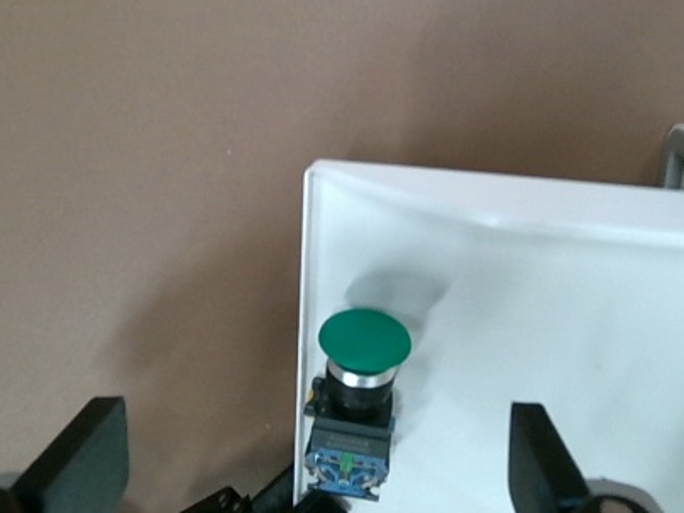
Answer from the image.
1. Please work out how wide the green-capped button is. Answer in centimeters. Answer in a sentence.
The breadth of the green-capped button is about 3.8 cm.
